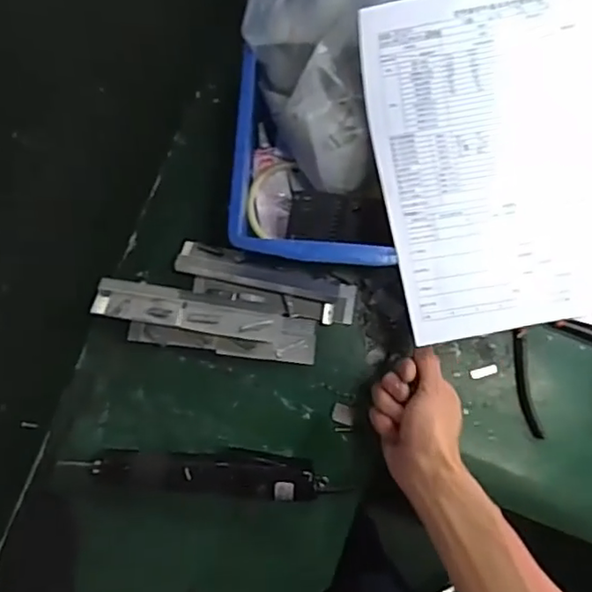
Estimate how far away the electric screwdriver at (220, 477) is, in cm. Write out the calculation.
Opposite edges: (57, 467), (350, 488)
Real size across the view ≈ 27.8 cm
Apparent size = √((350 − 57)² + (488 − 467)²) = 294 px
Focal length ≈ 600 px
Distance = focal length × real size ÷ apparent size = 600 × 27.8 ÷ 294 = 56.7 cm
